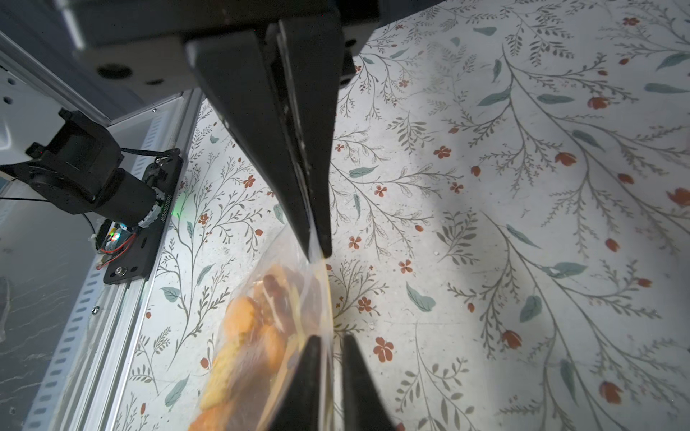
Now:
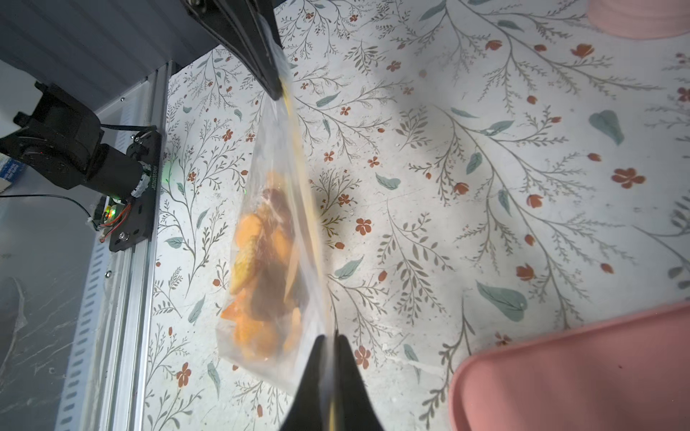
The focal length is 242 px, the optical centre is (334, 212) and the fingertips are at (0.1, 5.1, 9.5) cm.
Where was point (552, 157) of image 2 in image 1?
[638, 335]
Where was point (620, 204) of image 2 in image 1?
out of view
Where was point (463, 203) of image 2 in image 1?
[512, 362]
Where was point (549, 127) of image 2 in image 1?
[634, 291]
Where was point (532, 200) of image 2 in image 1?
[607, 391]
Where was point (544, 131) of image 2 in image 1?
[627, 295]
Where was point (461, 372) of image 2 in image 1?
out of view
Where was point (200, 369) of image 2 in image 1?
out of view
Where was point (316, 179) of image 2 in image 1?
[336, 266]
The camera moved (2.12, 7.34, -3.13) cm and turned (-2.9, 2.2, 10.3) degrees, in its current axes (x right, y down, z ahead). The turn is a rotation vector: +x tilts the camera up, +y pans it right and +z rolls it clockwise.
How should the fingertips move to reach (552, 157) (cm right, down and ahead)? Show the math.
In image 1: (638, 335)
Lens distortion: small, but non-square pixels can throw off triangulation
Estimated depth: about 20.0 cm
Right of the camera: about 18.1 cm
Down from the camera: about -4.3 cm
From the fingertips = (right, down, depth) - fingertips = (18.1, -4.3, 20.0) - (0.1, 5.1, 9.5) = (18.0, -9.4, 10.5) cm
Would the fingertips close on that exact spot? no
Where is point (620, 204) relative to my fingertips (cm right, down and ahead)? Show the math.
In image 1: out of view, so can't triangulate
Estimated depth: about 17.3 cm
Right of the camera = (x - centre x) * depth / focal length = (620 - 334) * 17.3 / 242 = 20.4 cm
Down from the camera = (y - centre y) * depth / focal length = (204 - 212) * 17.3 / 242 = -0.6 cm
From the fingertips = (right, down, depth) - fingertips = (20.4, -0.6, 17.3) - (0.1, 5.1, 9.5) = (20.3, -5.7, 7.8) cm
Would the fingertips close on that exact spot? no
